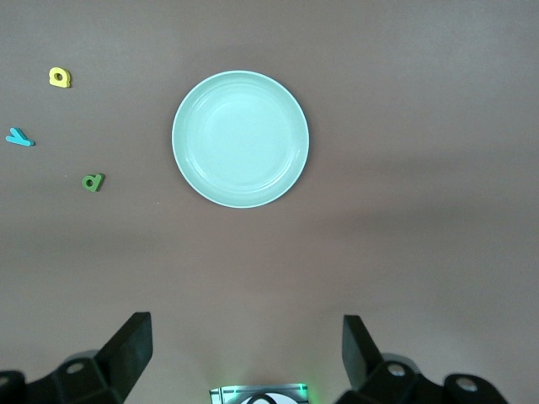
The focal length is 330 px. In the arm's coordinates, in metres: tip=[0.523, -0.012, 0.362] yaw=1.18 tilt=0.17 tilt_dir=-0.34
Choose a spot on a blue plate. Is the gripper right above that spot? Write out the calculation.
Blue plate: pixel (240, 130)
Going straight down, the gripper lands at: (260, 175)
Error right in the picture ≈ -0.028 m
Error up in the picture ≈ 0.068 m
Picture right, in the arm's axes = (cos(yaw), sin(yaw)) = (cos(1.18), sin(1.18)) = (0.381, 0.925)
Picture up, in the arm's axes = (-sin(yaw), cos(yaw)) = (-0.925, 0.381)
Move = error right · picture right + error up · picture up = -0.028 · (0.381, 0.925) + 0.068 · (-0.925, 0.381) = (-0.074, 0.000) m
New position = tip + move = (0.523, -0.012) + (-0.074, 0.000) = (0.449, -0.012) m
Distance to move = √((-0.074)² + 0.000²) = 0.074 m
Lined up (within 0.02 m)? 0.074 ≥ 0.02, so no
